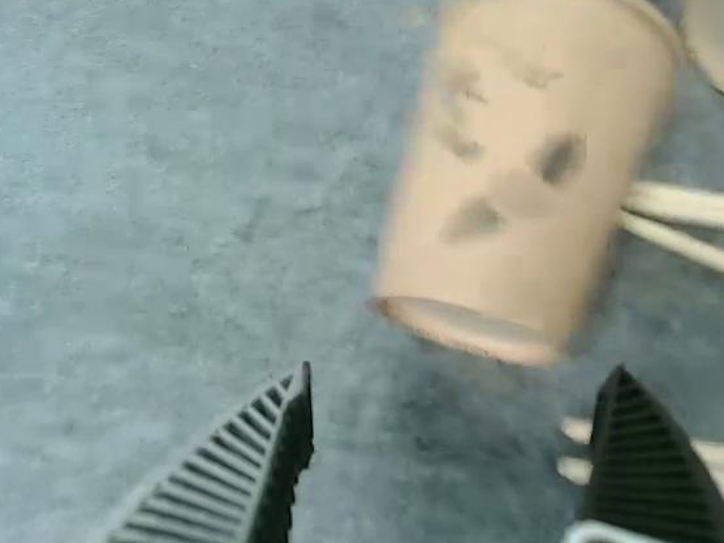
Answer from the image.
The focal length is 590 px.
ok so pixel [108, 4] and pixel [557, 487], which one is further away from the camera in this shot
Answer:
pixel [108, 4]
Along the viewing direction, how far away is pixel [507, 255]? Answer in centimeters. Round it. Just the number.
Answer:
12
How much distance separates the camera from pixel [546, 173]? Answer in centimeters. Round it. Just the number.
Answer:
13
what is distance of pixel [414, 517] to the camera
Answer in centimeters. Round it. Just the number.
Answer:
15
